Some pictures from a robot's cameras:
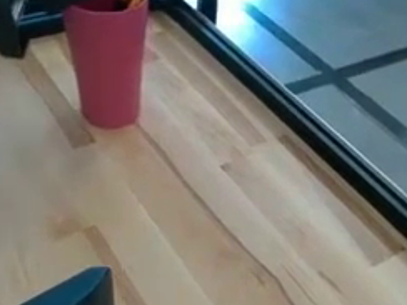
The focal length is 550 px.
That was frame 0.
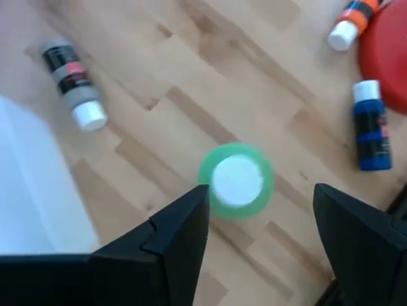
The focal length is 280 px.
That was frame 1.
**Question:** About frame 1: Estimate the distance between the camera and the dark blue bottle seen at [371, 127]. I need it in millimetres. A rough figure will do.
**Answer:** Roughly 295 mm.

